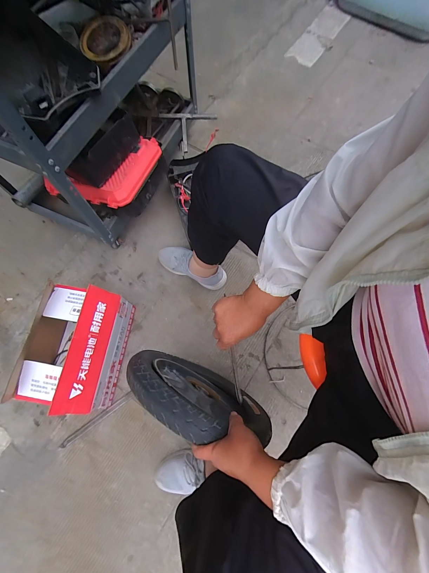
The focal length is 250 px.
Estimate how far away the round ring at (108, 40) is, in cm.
61.5
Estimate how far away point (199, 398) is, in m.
0.534
